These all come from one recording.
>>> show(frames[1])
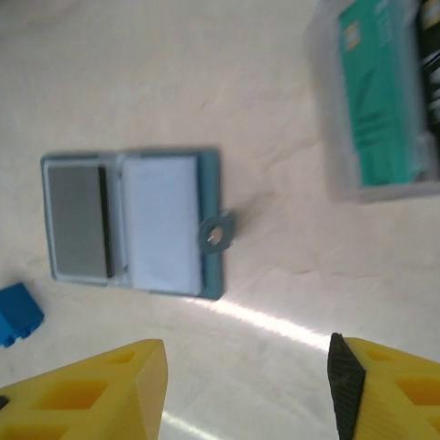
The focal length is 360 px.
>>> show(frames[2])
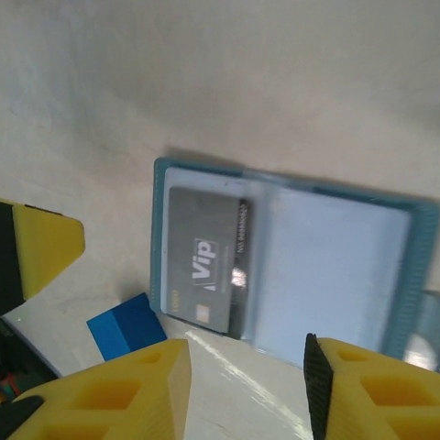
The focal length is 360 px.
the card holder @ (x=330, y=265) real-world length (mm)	156
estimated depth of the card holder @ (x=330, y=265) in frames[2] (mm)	175
